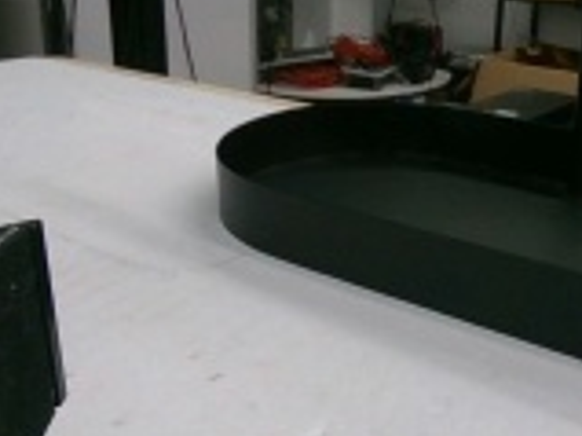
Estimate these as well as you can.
Comparing the spot at x=382, y=228 with the spot at x=389, y=196, the object at greater depth is the spot at x=389, y=196.
Comparing the spot at x=356, y=78 with the spot at x=404, y=276, the nearer to the camera is the spot at x=404, y=276.
The spot at x=217, y=258 has a depth from the camera of 326 mm.
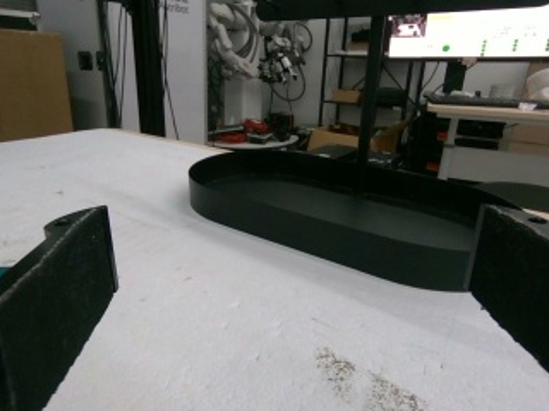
Comparing the low wall seen at x=333, y=232 with the spot at x=191, y=33, the object at greater depth is the spot at x=191, y=33.
Comparing the spot at x=278, y=47 with the spot at x=532, y=112, the nearer to the camera is the spot at x=532, y=112.
The spot at x=170, y=199 has a depth from the camera of 371 mm.
